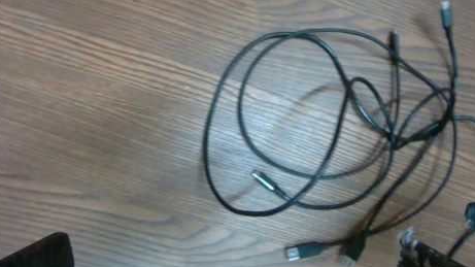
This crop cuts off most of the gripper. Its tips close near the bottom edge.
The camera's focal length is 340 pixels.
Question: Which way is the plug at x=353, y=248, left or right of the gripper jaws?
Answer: Right.

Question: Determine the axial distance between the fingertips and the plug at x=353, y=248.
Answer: 212 mm.

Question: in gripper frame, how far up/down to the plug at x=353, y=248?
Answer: Down: 209 mm.

